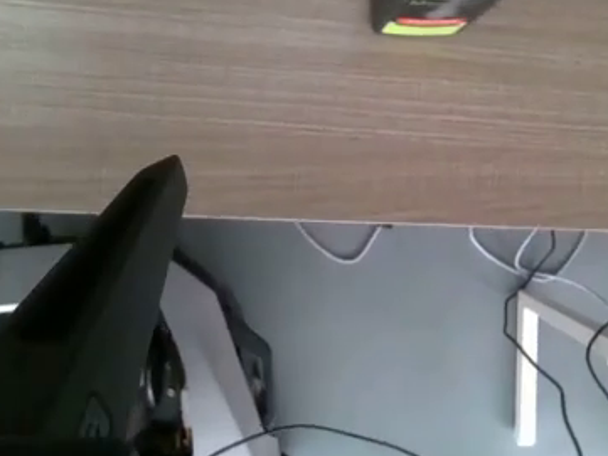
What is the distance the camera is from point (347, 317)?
3.835ft

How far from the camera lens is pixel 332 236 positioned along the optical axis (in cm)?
115.5

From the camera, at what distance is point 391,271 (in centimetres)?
116.9

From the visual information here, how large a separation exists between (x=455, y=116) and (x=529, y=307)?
0.808m

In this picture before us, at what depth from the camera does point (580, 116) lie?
0.387 m

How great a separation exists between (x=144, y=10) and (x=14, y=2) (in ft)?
0.262

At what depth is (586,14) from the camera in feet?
1.237

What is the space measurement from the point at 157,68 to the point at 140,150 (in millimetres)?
56

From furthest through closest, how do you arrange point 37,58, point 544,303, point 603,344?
point 544,303 > point 603,344 > point 37,58

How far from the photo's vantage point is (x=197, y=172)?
1.231ft

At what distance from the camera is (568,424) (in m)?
1.188

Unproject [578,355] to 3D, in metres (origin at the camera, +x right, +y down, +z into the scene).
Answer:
(0.606, 0.283, 1.175)

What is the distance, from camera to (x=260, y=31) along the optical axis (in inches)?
14.46

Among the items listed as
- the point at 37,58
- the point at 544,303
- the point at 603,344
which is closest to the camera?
the point at 37,58

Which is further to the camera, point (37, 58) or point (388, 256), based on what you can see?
point (388, 256)

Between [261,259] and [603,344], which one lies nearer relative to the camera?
[603,344]

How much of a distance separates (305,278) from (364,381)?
252 millimetres

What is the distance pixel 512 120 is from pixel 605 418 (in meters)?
1.085

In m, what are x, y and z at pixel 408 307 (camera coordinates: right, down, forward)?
(0.225, 0.169, 1.171)

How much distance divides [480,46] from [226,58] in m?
0.178

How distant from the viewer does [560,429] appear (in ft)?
3.896

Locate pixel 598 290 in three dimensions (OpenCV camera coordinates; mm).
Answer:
(655, 139, 1173)

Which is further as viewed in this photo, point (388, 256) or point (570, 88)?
point (388, 256)
